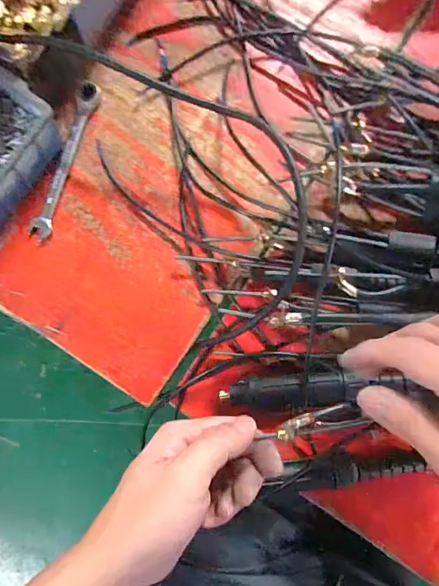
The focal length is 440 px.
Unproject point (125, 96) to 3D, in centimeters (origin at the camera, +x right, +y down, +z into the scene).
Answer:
(-9.0, -17.9, 44.9)

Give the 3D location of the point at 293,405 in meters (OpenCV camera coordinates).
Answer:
(0.061, 0.095, 0.361)

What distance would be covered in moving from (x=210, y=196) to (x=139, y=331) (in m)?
0.138

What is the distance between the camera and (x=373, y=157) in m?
0.404

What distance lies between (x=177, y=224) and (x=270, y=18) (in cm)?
20.9

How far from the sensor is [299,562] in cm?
38.0

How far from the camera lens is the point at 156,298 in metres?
0.403

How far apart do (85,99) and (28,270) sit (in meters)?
0.168

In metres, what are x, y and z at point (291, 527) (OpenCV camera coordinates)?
(0.068, 0.222, 0.389)

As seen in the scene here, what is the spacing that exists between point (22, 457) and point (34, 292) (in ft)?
2.893

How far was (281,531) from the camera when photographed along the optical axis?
15.21 inches

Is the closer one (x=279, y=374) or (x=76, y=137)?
(x=279, y=374)

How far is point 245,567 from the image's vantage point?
1.213ft

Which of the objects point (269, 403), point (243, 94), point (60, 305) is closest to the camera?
point (269, 403)

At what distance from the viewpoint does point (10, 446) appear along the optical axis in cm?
106.7

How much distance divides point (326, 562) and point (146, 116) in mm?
455

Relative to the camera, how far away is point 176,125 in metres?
0.437

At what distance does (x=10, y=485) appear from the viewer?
3.488ft

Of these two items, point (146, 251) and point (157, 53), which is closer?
point (146, 251)

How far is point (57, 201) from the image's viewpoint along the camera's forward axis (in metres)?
0.422

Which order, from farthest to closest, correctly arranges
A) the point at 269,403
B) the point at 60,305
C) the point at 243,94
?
the point at 243,94 > the point at 60,305 > the point at 269,403

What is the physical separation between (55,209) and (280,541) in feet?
1.229
